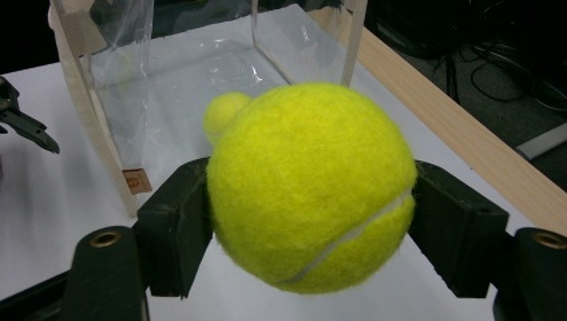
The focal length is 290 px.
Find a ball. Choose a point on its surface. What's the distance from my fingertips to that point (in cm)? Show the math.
Where the fingertips would meet: at (306, 177), depth ≈ 11.2 cm
Ball: at (310, 186), depth ≈ 7.1 cm
Ahead = object depth - fingertip depth = 7.1 - 11.2 = -4.1 cm
Right of the fingertips ≈ -0.2 cm
Down from the fingertips ≈ 0.0 cm
Straight-line distance = √(ahead² + right² + down²) = √((-4.1)² + (-0.2)² + 0.0²) = 4.1 cm
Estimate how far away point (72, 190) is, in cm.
29.8
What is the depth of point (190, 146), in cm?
33.8
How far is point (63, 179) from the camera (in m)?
0.305
